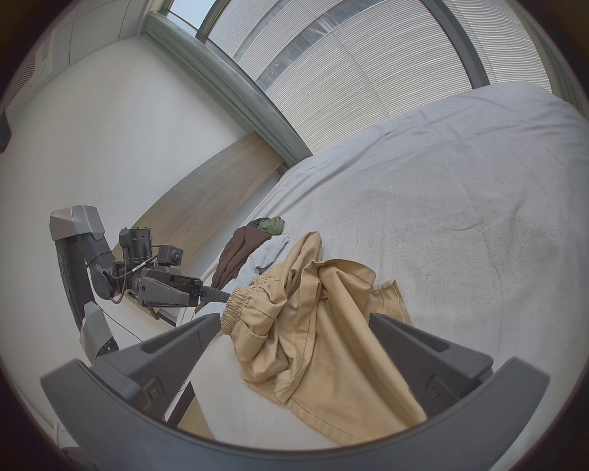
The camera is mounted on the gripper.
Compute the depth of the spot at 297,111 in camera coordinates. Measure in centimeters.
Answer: 106.3 centimeters
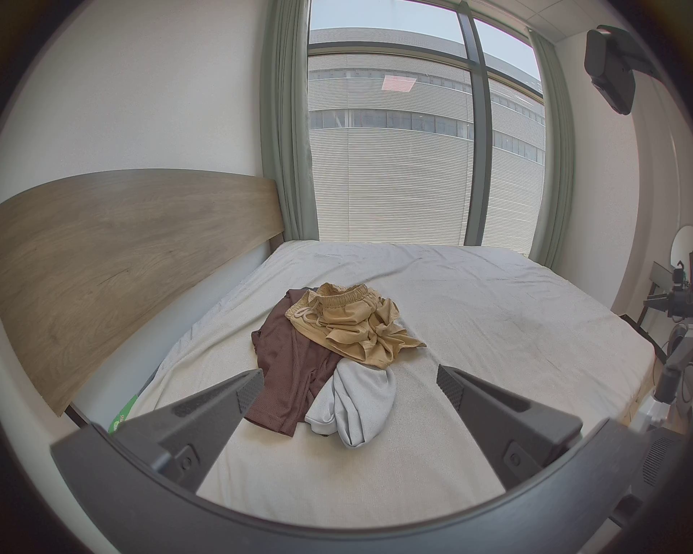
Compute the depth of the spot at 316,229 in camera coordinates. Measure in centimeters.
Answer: 139.2 centimeters
